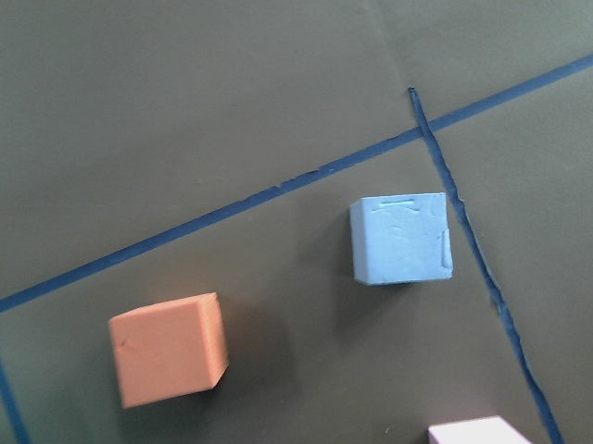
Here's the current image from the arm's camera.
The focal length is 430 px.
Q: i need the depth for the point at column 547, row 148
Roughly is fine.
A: About 14 inches from the camera.
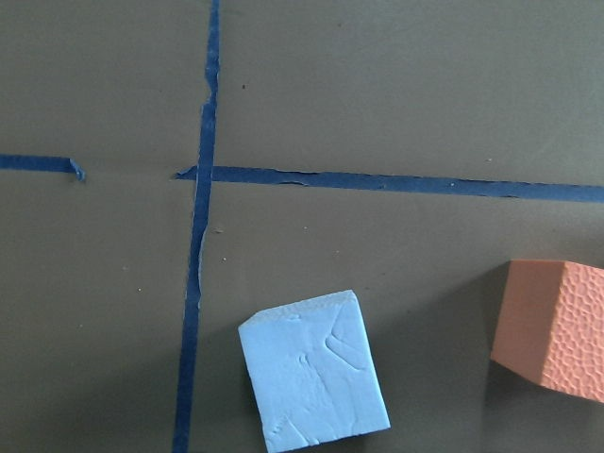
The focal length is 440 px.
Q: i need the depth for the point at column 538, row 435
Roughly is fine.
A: About 10 inches from the camera.
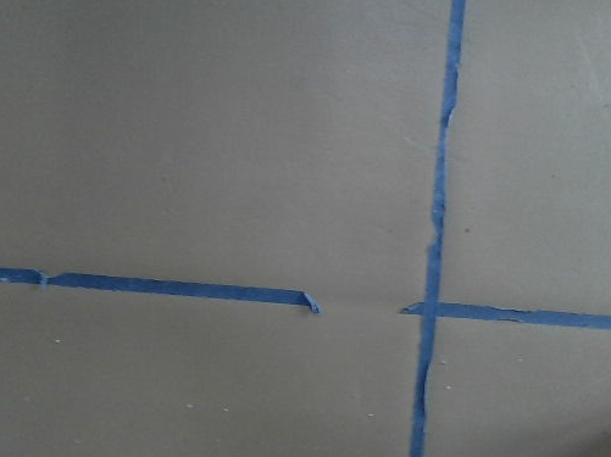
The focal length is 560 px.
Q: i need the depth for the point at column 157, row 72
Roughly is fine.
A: About 16 inches from the camera.
